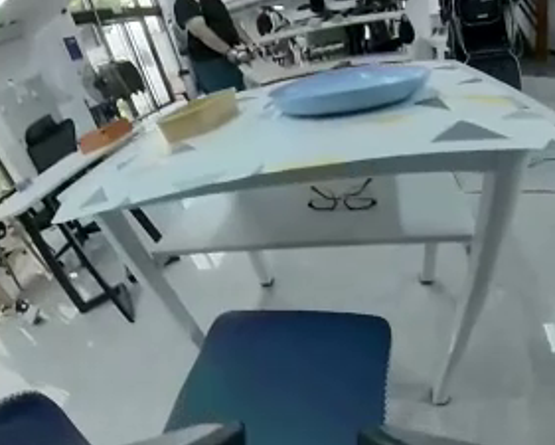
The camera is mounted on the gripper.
- What's the camera depth reading for the point at (99,78)? Answer in inches. Number only.
= 183.0
- Give a pixel on the white patterned table, and its distance along the optical axis in inches.
= (320,147), 12.6 in
- Determine the distance from the point at (176,315) to the point at (447,194). Answer in inches. Number only.
= 26.7
